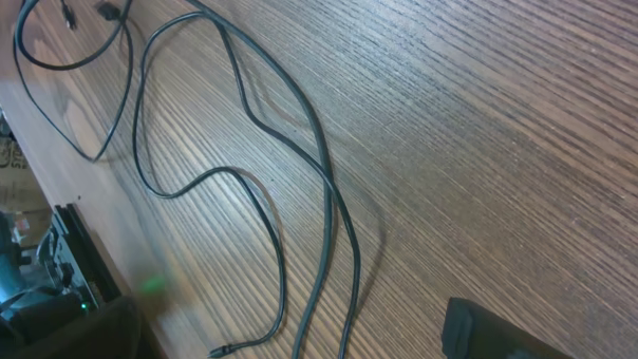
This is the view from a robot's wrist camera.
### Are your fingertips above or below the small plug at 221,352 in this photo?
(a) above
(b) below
(a)

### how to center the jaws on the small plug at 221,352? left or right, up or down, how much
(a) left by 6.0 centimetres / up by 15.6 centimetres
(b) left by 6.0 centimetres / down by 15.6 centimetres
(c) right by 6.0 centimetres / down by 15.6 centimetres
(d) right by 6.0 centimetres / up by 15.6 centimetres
(b)

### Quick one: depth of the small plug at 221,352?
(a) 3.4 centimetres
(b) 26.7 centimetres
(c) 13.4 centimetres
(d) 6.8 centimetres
(b)

